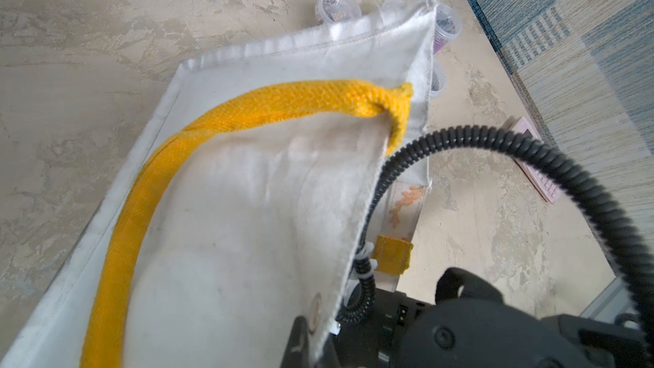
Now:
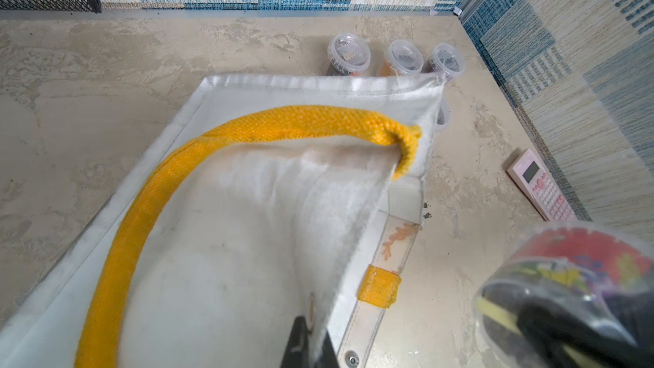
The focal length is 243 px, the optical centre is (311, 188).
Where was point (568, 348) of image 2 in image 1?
moved
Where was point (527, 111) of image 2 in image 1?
[522, 78]
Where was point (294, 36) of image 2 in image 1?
out of view
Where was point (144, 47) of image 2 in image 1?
[110, 8]
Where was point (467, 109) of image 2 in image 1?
[462, 75]
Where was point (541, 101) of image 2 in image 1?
[538, 67]
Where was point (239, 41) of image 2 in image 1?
[217, 1]
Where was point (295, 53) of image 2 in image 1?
[280, 14]
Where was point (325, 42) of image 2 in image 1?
[312, 2]
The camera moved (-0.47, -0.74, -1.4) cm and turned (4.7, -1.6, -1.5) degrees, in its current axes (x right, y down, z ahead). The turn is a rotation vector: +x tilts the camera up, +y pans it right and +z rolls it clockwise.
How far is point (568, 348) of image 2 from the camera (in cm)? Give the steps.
Same point in image 1: it moved, so can't triangulate
Estimated depth ≈ 11.2 cm
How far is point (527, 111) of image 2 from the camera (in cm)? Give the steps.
Same point in image 1: (522, 78)
Lens distortion: small
With the camera's turn undone = (522, 78) rotated by (-4.7, 1.6, 1.5) degrees = (530, 104)
Parallax in y = 104 − 111 = -7 px, too small to triangulate
Estimated depth ≈ 61.4 cm
